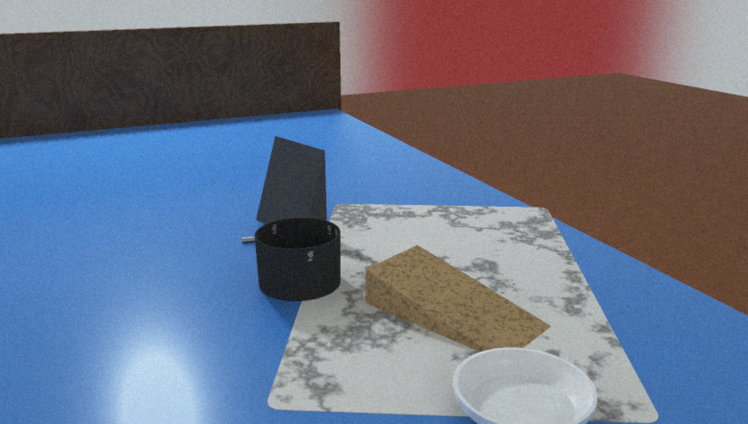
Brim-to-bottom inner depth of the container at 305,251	5.4 cm
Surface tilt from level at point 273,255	89 deg
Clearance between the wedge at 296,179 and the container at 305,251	7.0 cm
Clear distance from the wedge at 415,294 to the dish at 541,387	2.1 cm
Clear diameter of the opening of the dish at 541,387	9.9 cm
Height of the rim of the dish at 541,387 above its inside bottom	1.7 cm
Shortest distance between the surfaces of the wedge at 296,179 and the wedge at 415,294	16.4 cm
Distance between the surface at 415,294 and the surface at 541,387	15.4 cm
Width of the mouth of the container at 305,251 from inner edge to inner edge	8.5 cm
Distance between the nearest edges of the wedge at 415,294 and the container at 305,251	4.1 cm
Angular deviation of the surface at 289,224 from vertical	1 deg
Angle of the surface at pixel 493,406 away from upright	90 deg
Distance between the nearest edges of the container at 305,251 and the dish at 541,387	19.6 cm
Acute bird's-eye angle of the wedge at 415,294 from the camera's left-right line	42 deg
